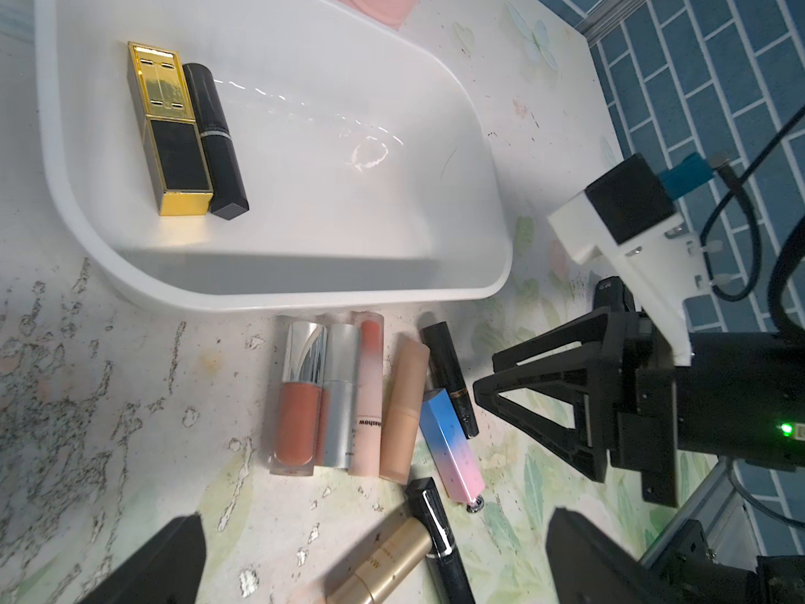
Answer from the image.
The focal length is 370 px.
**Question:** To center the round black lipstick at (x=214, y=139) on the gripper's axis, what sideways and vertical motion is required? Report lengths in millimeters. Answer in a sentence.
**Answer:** Aiming the tool tip at the round black lipstick at (x=214, y=139) without moving forward requires 83 millimeters left and 75 millimeters up.

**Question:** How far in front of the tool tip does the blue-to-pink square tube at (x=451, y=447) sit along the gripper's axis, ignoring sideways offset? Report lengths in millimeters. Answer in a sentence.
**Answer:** Counting only the direction the gripper points, the blue-to-pink square tube at (x=451, y=447) is ahead of the jaw tips by 118 millimeters.

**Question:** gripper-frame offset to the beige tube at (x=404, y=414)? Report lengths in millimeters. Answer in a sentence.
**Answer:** In the end effector's own frame, reaching the beige tube at (x=404, y=414) takes a move of 19 millimeters right, 72 millimeters down and 117 millimeters forward.

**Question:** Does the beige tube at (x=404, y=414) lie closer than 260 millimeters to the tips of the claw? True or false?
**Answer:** true

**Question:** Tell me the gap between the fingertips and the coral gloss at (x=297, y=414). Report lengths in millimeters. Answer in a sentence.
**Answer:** From the end effector fingertips to the coral gloss at (x=297, y=414) it is 103 millimeters.

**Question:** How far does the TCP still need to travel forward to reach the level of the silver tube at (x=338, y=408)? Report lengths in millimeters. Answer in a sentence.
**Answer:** The axial distance from the jaws to the silver tube at (x=338, y=408) is 95 millimeters.

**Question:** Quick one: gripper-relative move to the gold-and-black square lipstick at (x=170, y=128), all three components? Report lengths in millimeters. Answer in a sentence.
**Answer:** Your fingertips get to the gold-and-black square lipstick at (x=170, y=128) if you move the hand 99 millimeters left, 81 millimeters up and 135 millimeters forward.

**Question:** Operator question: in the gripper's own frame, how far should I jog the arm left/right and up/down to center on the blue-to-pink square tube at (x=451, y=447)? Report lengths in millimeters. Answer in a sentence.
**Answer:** The sideways and vertical offset from the gripper's axis to the blue-to-pink square tube at (x=451, y=447) is 51 millimeters right and 99 millimeters down.

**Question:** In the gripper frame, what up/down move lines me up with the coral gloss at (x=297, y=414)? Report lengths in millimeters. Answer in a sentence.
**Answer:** For the arm to point straight at the coral gloss at (x=297, y=414), its up/down shift in the tool frame is 42 millimeters down.

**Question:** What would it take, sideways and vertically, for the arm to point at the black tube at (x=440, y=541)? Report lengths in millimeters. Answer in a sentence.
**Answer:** The end effector points straight at the black tube at (x=440, y=541) after shifting 40 millimeters right and 131 millimeters down.

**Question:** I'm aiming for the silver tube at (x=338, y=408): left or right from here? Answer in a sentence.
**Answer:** Relative to my fingers, the silver tube at (x=338, y=408) is on my left.

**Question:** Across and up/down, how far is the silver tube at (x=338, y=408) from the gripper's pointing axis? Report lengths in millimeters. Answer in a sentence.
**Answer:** The sideways and vertical offset from the gripper's axis to the silver tube at (x=338, y=408) is 20 millimeters left and 48 millimeters down.

